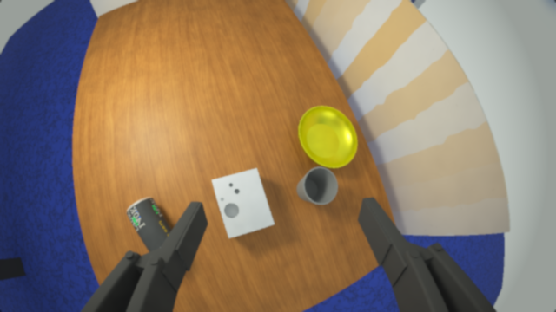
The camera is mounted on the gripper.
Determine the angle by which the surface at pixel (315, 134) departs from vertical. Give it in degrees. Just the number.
90

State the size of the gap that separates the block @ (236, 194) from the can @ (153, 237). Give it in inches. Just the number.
4.4

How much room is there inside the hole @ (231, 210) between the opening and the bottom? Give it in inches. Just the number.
1.1

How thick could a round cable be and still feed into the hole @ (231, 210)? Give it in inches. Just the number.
1.2

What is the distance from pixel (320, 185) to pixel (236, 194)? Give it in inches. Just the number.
8.2

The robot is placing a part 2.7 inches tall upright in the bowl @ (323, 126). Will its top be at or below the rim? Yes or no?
No.

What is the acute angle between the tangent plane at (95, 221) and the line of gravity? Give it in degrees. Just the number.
90

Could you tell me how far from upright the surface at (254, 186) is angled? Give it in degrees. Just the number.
90

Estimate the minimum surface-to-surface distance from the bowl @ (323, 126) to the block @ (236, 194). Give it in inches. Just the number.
4.9

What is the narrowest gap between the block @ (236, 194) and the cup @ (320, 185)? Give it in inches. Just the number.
3.1

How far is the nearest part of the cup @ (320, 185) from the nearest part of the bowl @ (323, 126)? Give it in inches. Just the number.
0.9

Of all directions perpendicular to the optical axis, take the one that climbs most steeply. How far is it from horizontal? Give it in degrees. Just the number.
20

